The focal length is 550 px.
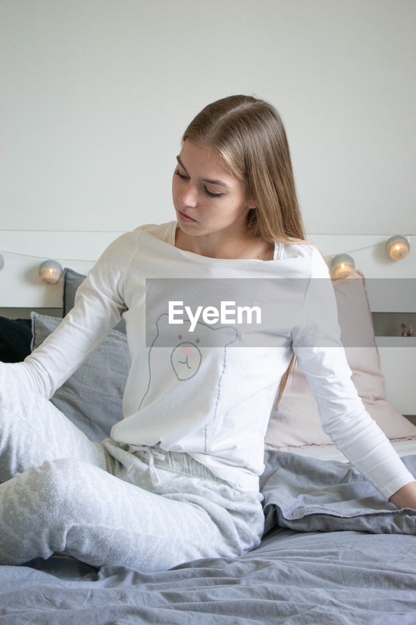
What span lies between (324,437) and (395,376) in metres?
0.59

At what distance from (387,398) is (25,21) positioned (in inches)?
73.5

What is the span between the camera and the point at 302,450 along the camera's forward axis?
60.9 inches

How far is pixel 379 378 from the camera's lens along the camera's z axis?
185cm

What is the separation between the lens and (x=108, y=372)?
148cm

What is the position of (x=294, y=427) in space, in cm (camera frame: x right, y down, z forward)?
(25, 33, 160)

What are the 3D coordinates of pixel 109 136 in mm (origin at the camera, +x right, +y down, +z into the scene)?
(-357, -636, 1977)

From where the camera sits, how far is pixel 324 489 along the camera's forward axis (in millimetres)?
1138

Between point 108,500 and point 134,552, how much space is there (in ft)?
0.31

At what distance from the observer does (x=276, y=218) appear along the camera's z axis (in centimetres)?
110

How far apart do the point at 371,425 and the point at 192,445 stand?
13.3 inches

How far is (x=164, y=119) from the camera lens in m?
2.00

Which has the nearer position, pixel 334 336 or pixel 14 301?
pixel 334 336

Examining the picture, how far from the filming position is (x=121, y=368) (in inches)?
59.1

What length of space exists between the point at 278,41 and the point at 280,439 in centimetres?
143

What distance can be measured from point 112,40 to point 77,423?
136 cm

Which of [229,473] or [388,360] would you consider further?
[388,360]

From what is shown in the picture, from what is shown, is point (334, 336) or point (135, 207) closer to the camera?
point (334, 336)

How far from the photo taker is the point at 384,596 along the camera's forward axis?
70 centimetres

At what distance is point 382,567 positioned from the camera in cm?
77

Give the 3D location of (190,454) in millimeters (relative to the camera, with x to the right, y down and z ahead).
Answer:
(-33, 263, 1014)
